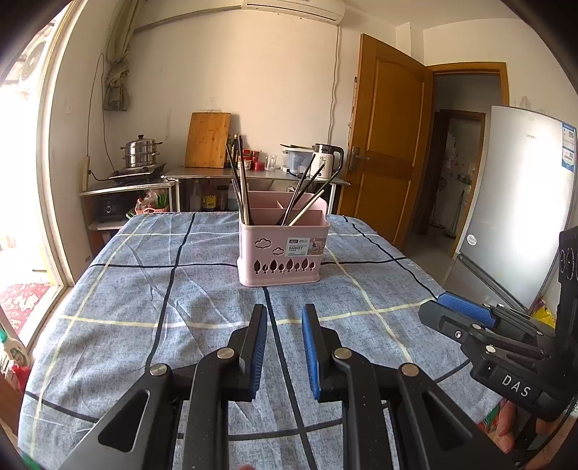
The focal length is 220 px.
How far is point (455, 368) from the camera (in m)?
0.223
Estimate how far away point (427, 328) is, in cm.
30.6
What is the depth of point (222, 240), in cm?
50.1
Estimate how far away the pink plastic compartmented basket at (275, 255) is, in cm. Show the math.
True size ≈ 14.3 cm
Opposite edges: (239, 237), (325, 243)
Size in the image = √((325 − 239)² + (243 − 237)²) = 86 px
Depth = focal length × true size ÷ size in the image = 220 × 14.3 ÷ 86 = 36.6 cm
